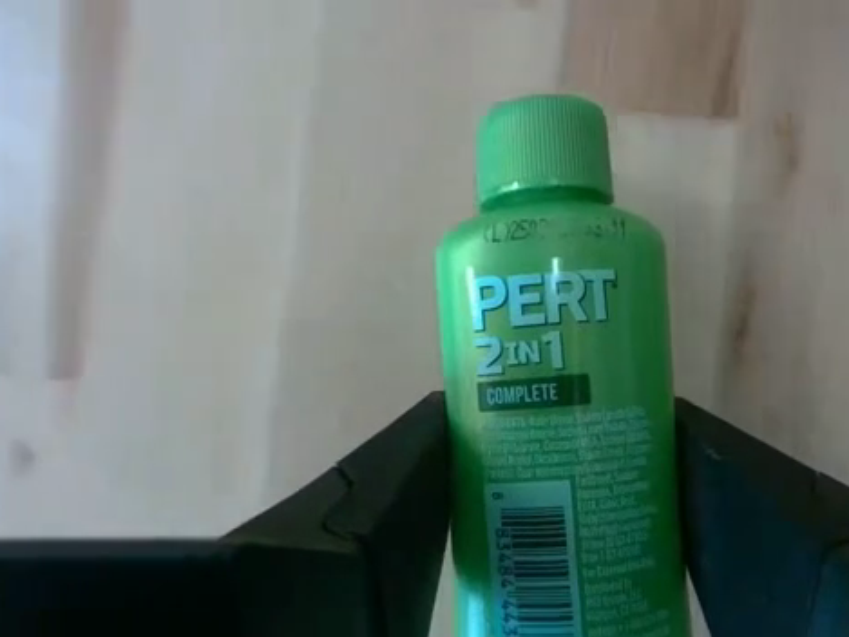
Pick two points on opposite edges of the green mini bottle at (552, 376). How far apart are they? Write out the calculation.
True span ≈ 3.4 cm
Edge pixels: (446, 383), (670, 370)
Span in pixels = sqrt((670 - 446)^2 + (383 - 370)^2) = 224 px
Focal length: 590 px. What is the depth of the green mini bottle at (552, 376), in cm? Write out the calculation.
Distance from the camera = focal length * true span / span in pixels = 590 * 3.4 / 224 = 9.0 cm
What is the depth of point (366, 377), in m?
0.117
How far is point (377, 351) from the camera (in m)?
0.117
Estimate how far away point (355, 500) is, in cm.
6.7
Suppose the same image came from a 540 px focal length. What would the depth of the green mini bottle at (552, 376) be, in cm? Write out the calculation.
Distance from the camera = focal length * true span / span in pixels = 540 * 3.4 / 224 = 8.2 cm
